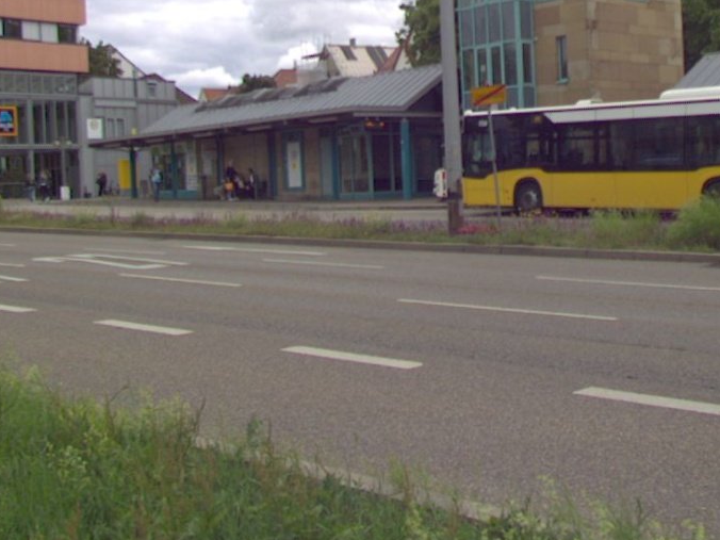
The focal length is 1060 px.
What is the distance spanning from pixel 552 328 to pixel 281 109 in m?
35.7

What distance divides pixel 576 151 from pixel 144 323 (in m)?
20.9

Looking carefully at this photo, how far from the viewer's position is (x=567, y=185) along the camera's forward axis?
1068 inches

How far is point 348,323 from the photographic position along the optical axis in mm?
9829

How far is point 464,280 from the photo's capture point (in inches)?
525

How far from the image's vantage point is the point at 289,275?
14.5 metres

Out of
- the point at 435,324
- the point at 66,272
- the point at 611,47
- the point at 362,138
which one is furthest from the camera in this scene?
the point at 362,138

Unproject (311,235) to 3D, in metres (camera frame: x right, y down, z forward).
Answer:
(-1.02, -0.73, 22.88)

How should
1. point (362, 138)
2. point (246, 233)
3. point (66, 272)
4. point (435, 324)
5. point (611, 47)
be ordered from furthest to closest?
point (362, 138)
point (611, 47)
point (246, 233)
point (66, 272)
point (435, 324)

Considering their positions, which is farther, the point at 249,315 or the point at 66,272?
the point at 66,272

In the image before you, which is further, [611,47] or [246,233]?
[611,47]

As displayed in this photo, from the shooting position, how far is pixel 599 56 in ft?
108

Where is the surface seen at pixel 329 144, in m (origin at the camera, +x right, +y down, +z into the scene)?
(-1.12, -4.66, 40.41)

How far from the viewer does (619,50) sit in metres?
33.5

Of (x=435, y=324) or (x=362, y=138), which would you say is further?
(x=362, y=138)

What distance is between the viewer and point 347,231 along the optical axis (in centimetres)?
2233

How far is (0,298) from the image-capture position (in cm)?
1222

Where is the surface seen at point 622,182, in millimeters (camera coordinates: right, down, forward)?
(6478, -2085, 25747)

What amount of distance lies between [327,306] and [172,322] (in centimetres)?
177

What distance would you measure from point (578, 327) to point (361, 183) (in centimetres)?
3211

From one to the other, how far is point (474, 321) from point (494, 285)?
309 centimetres

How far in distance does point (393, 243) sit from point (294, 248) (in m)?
2.12

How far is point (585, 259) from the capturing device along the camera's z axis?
16075 mm
